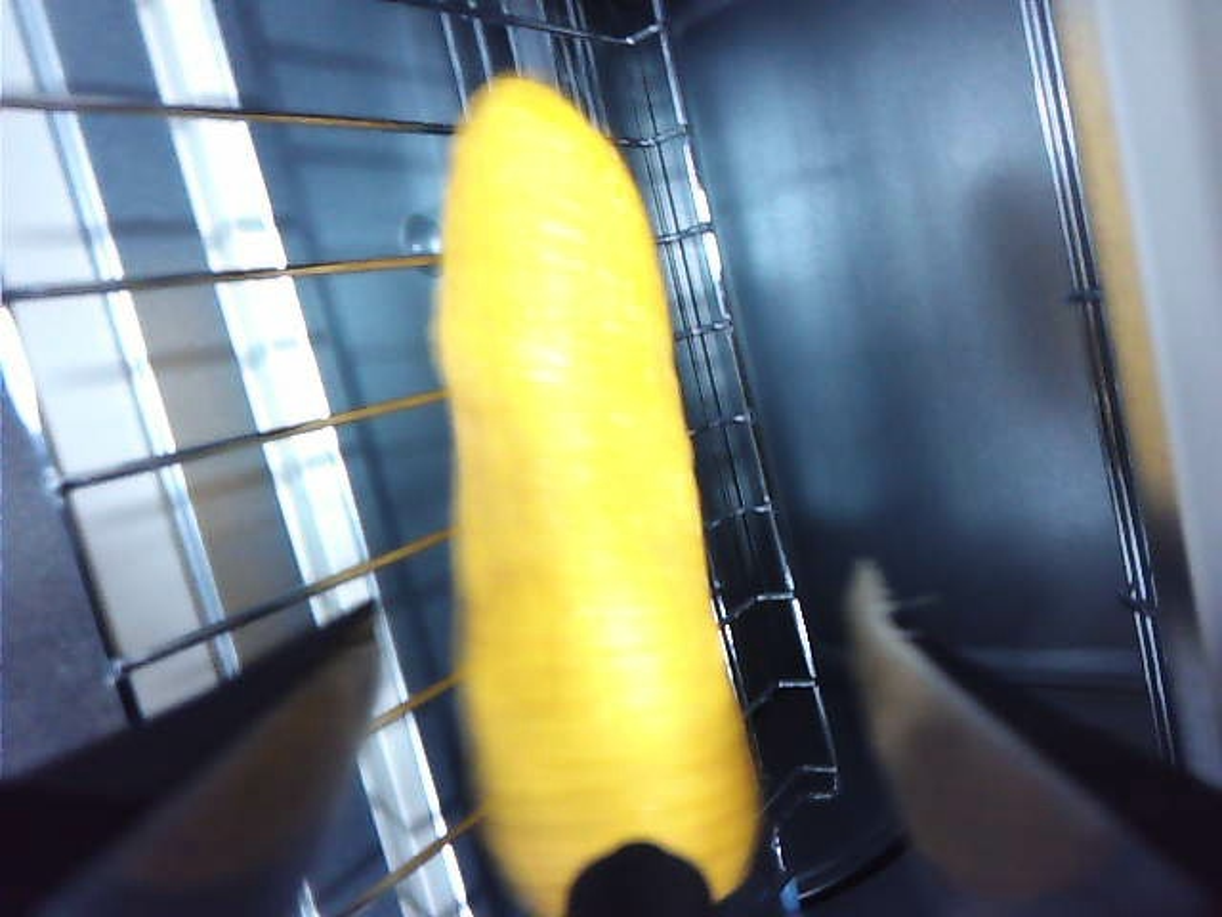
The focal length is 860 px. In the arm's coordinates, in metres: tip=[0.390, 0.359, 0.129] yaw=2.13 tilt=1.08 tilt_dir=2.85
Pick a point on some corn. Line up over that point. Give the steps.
Corn: at (583, 575)
Spot straight below the gripper: (625, 621)
Error right in the picture ~ -0.013 m
Error up in the picture ~ 0.006 m
Picture right, in the arm's axes = (cos(yaw), sin(yaw)) = (cos(2.13), sin(2.13)) = (-0.531, 0.848)
Picture up, in the arm's axes = (-sin(yaw), cos(yaw)) = (-0.848, -0.531)
Move = error right * picture right + error up * picture up = -0.013 * (-0.531, 0.848) + 0.006 * (-0.848, -0.531) = (0.002, -0.014) m
Target = tip + move = (0.390, 0.359) + (0.002, -0.014) = (0.392, 0.345) m
Distance to move = sqrt(0.002**2 + (-0.014)**2) = 0.014 m
Already lined up (within 0.02 m)? 0.014 < 0.02, so yes
